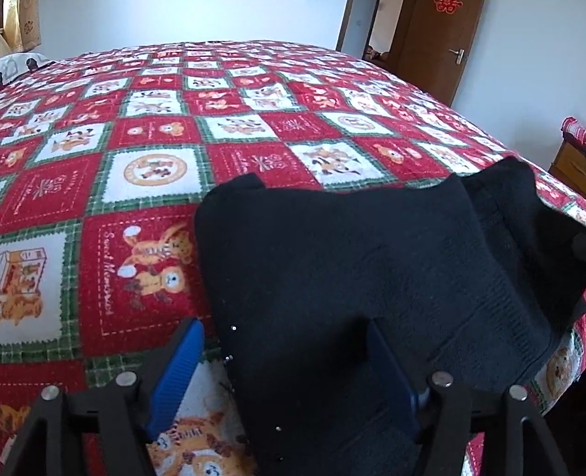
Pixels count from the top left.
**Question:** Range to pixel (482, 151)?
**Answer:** Roughly 42.5 centimeters.

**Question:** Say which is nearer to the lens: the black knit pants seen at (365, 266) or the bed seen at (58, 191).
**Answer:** The black knit pants is closer.

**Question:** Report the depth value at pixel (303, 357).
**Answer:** Close to 10.2 centimeters.

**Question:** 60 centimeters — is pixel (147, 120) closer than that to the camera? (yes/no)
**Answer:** yes

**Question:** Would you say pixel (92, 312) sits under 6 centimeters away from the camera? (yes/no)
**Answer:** no

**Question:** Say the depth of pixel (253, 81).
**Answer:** Depth: 49.5 centimeters.

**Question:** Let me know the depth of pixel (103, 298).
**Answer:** Pixel (103, 298) sits about 11.9 centimeters away.

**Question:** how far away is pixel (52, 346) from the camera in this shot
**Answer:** It's roughly 9.4 centimeters from the lens.

